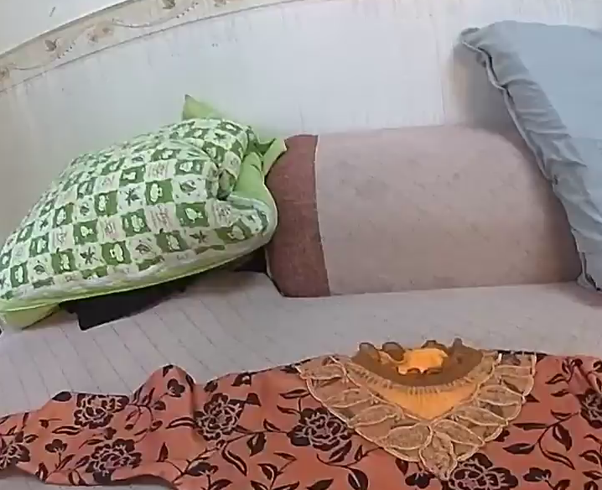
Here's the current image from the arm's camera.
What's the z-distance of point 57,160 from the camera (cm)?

That's 119 cm.

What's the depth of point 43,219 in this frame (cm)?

That's 82 cm.

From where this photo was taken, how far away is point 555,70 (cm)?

Close to 81 cm.

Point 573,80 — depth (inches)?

31 in or so.

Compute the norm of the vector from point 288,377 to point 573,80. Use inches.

They're about 28 in apart.

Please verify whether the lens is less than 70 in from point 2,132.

yes

